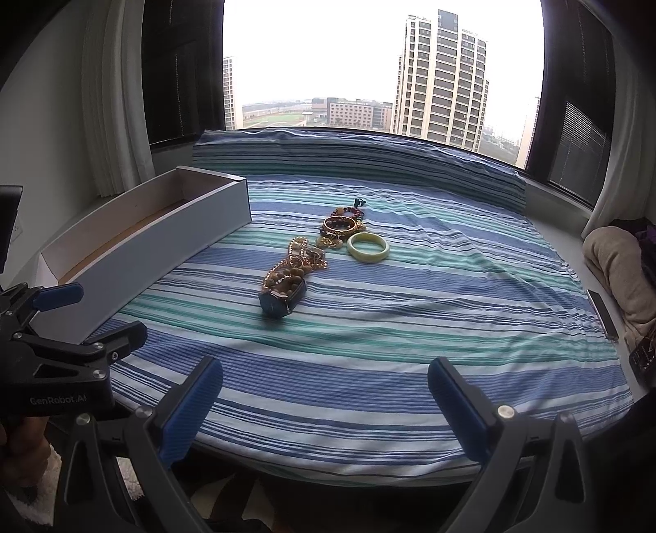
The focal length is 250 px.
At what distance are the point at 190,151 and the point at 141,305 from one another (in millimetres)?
706

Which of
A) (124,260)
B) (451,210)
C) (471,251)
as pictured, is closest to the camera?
(124,260)

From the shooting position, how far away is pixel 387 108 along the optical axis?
0.727m

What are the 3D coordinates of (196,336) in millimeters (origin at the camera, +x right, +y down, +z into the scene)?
(-169, 70, 298)

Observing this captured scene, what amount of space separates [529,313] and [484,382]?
0.642 ft

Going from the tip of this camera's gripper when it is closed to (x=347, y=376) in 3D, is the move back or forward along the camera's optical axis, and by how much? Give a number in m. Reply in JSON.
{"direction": "forward", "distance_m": 0.141}

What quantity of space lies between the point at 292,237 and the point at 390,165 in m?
0.442

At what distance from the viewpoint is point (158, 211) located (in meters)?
0.569

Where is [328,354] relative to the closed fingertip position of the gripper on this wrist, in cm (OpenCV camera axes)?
(0.4, 4.7, 16.2)

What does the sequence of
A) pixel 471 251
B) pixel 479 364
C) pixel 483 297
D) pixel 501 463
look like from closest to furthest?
pixel 501 463 → pixel 479 364 → pixel 483 297 → pixel 471 251

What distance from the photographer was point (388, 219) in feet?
1.764

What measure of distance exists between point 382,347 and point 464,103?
3.035 feet

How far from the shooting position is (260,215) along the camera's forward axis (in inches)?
21.08

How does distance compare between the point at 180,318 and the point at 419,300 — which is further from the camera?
the point at 419,300

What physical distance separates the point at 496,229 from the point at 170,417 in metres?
0.729

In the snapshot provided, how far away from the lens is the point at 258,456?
0.200 meters

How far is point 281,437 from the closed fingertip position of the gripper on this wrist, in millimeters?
151

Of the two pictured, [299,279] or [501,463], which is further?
[299,279]

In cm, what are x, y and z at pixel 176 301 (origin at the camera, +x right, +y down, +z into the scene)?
(-22.9, 2.7, 34.2)

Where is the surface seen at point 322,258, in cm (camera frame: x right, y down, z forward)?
(-0.3, -4.3, 42.3)

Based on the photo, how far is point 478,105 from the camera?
62.9cm

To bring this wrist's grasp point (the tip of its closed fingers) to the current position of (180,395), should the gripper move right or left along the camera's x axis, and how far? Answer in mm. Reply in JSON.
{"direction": "left", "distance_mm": 55}

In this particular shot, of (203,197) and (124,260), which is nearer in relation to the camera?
(124,260)

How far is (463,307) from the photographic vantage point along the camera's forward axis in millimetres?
347

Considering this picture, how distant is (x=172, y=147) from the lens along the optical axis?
2.520 ft

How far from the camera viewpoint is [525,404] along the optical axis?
218mm

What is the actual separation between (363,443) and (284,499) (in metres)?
0.169
